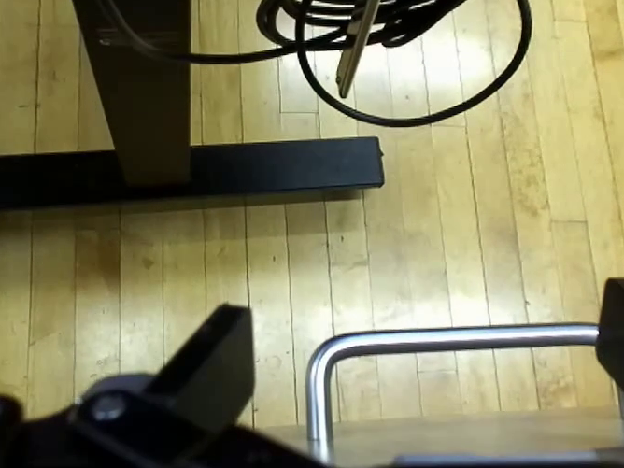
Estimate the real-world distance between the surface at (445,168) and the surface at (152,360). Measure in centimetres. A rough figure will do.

51 centimetres

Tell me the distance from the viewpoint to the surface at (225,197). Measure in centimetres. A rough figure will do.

90 centimetres

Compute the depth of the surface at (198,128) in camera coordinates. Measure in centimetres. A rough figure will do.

99 centimetres

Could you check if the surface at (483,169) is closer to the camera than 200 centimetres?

yep

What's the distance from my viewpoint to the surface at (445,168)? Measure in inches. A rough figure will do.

41 inches

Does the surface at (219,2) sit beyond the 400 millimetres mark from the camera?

yep

